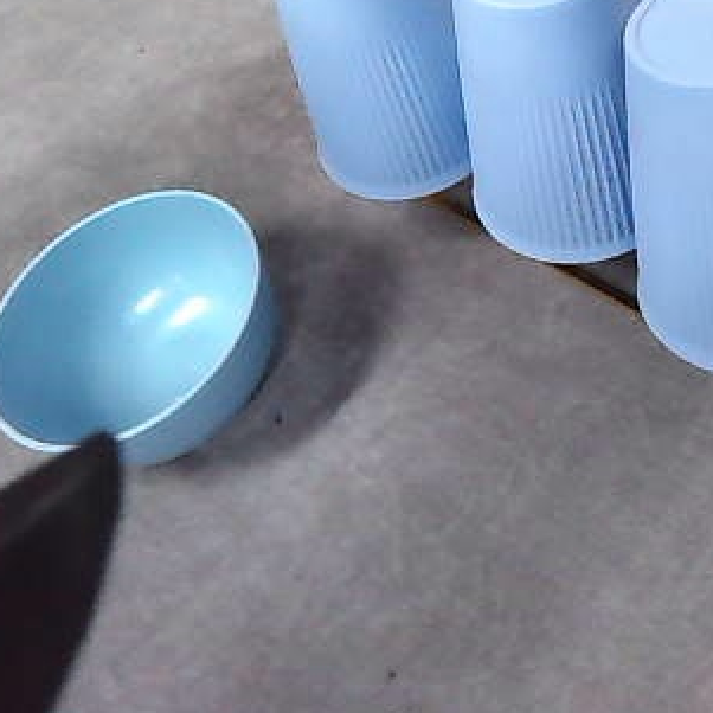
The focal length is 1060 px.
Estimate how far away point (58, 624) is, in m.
0.106
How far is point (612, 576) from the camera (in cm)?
35.3
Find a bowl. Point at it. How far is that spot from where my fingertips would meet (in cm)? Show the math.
Where the fingertips would meet: pixel (449, 464), depth ≈ 12.3 cm
Bowl: pixel (133, 330), depth ≈ 47.2 cm
Ahead = object depth - fingertip depth = 47.2 - 12.3 = 34.9 cm
Right of the fingertips ≈ -13.6 cm
Down from the fingertips ≈ 2.5 cm
Straight-line distance = √(ahead² + right² + down²) = √(34.9² + (-13.6)² + 2.5²) = 37.5 cm
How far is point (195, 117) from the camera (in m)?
0.574
